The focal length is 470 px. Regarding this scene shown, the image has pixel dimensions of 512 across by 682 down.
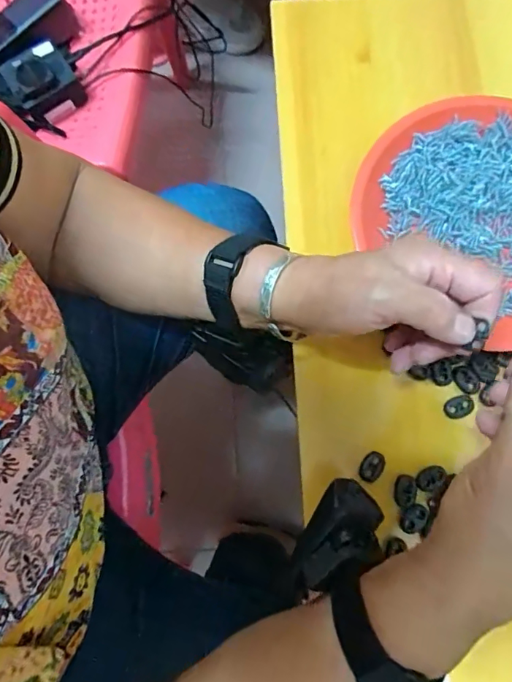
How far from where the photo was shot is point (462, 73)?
384mm

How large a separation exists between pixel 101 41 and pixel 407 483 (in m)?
0.665

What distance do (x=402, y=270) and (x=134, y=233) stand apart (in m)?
0.180

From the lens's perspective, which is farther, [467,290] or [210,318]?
[210,318]

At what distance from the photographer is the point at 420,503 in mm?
331

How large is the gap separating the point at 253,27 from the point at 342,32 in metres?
0.658

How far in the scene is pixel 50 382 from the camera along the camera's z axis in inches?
10.68

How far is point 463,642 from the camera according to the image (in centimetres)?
20.3

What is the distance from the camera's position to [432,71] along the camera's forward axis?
38.5 cm

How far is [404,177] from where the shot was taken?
357 mm

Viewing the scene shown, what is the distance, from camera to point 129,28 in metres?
0.625

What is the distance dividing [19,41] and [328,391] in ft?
1.954

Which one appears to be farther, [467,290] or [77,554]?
[77,554]

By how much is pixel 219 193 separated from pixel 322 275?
174mm

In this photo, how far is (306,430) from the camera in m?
0.351

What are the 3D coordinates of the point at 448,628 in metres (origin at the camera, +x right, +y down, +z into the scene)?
(0.083, 0.125, 0.202)

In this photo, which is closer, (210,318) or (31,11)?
(210,318)

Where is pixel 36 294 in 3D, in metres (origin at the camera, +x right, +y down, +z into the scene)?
(-0.130, -0.028, 0.278)

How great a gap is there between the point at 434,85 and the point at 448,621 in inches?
15.35

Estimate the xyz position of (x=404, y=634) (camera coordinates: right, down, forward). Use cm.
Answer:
(6.7, 13.2, 21.1)

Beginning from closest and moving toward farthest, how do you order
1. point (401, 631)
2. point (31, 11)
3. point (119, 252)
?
point (401, 631), point (119, 252), point (31, 11)

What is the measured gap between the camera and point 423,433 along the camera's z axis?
40.2 cm

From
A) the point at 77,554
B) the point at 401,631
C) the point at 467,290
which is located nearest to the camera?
the point at 401,631
